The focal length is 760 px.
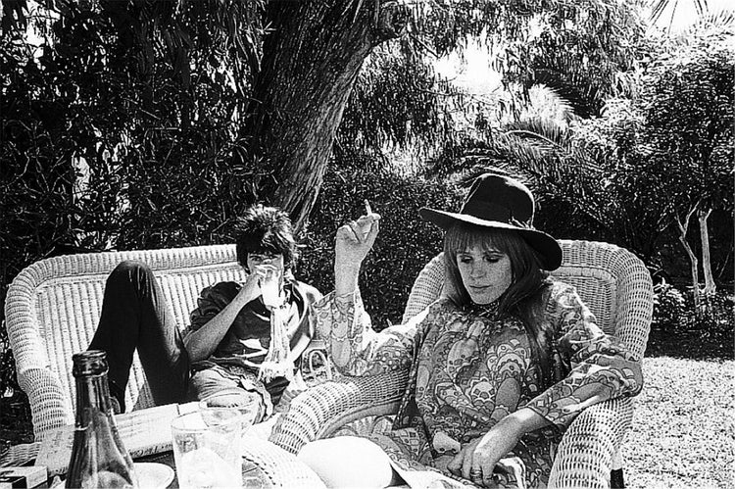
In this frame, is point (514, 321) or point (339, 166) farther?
point (339, 166)

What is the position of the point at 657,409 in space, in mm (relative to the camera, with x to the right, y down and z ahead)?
(1466, 834, 3871)

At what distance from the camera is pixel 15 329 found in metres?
2.25

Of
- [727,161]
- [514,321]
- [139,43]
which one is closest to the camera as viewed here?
[514,321]

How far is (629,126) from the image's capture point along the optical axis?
5000 mm

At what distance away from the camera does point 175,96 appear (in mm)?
3461

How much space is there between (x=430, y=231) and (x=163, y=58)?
2066mm

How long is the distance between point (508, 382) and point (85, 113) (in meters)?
2.32

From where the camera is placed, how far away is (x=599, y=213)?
5.44 meters

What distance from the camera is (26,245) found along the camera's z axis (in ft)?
10.6

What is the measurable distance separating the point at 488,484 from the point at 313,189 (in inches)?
97.8

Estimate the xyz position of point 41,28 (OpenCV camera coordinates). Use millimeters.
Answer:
(-1357, -898, 3184)

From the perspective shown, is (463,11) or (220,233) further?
(463,11)

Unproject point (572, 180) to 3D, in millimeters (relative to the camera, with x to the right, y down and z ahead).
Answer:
(1440, -447, 5363)

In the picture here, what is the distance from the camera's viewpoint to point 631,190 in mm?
5117

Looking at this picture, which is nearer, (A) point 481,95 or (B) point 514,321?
(B) point 514,321

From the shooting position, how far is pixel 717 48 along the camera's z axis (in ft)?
14.9

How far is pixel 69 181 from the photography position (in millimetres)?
3281

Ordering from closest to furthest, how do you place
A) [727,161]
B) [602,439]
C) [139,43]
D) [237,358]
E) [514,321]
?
[602,439] → [514,321] → [237,358] → [139,43] → [727,161]

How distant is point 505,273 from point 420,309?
521 mm

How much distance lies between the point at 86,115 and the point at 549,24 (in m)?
3.41

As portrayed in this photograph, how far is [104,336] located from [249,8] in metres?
1.73

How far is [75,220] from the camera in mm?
3418
